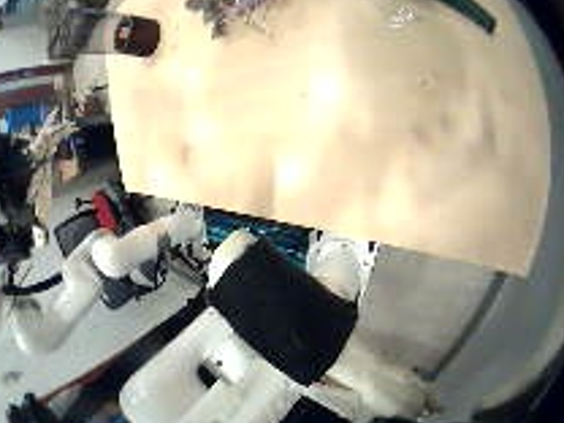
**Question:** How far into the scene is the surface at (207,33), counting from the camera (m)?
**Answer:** Maybe 0.328m.

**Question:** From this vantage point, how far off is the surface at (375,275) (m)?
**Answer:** Looks like 1.088m.

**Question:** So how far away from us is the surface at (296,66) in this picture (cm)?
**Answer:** Close to 30.2cm.

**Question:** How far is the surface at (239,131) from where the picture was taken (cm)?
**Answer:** Close to 38.7cm.

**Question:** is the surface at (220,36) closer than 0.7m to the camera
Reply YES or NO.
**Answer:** YES

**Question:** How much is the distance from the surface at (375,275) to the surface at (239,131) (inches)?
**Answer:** Somewhere around 41.1in.

